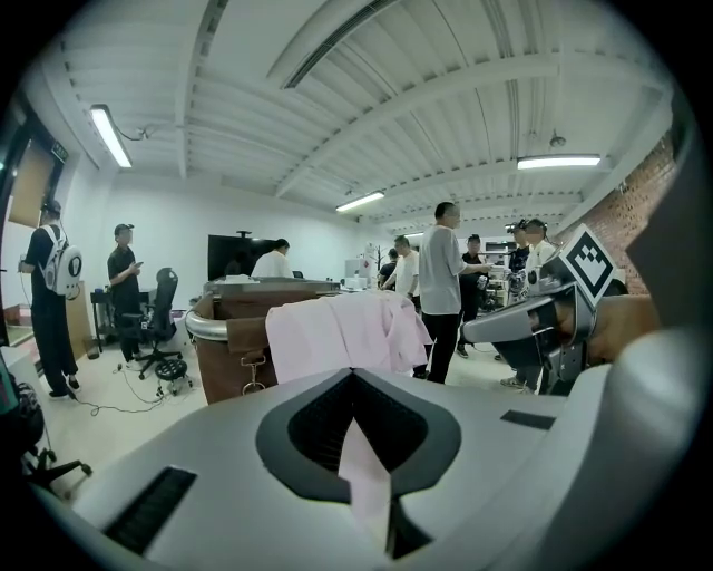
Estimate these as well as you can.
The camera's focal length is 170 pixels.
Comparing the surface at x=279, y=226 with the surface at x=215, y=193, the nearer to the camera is the surface at x=215, y=193.
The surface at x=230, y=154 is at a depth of 6 ft.
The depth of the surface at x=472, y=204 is 11 ft.
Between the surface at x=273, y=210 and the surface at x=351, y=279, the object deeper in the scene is the surface at x=351, y=279.
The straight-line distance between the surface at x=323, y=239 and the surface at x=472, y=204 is 13 ft.
